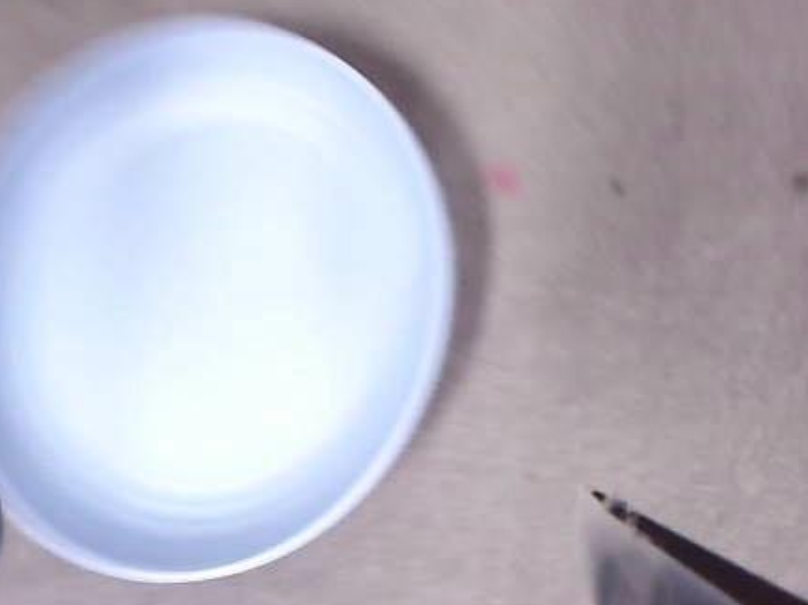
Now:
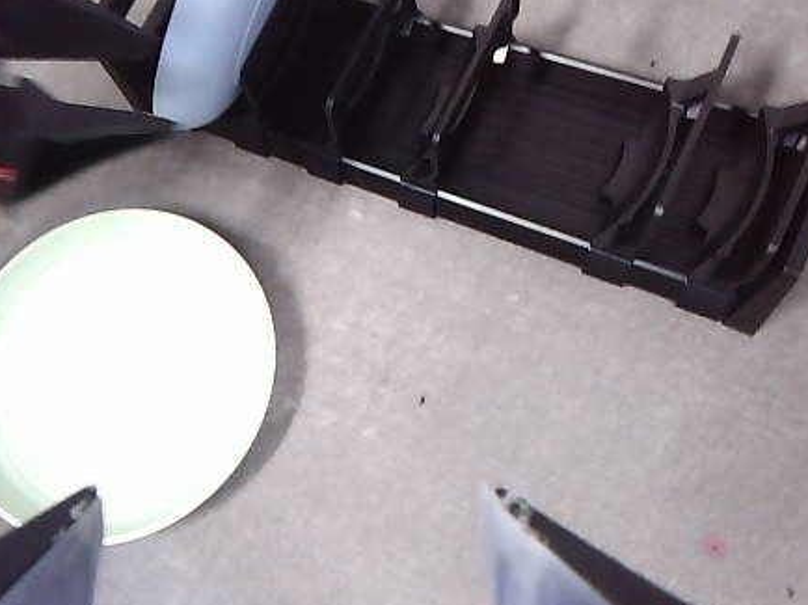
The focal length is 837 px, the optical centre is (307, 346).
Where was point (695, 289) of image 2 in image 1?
out of view
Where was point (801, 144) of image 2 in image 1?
out of view
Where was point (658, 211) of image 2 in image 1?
out of view
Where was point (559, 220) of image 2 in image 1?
out of view
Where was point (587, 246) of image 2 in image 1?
out of view
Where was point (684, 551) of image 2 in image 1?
[469, 204]
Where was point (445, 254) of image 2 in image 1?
out of view
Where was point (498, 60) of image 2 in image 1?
out of view
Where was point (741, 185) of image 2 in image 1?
out of view
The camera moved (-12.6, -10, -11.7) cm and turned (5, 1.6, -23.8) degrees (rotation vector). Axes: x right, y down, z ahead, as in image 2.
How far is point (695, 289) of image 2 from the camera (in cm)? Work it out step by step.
Match in image 1: out of view, so can't triangulate
Depth by eye: about 43.1 cm
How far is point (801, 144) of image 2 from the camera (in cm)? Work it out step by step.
Match in image 1: out of view, so can't triangulate
Depth by eye: about 41.2 cm
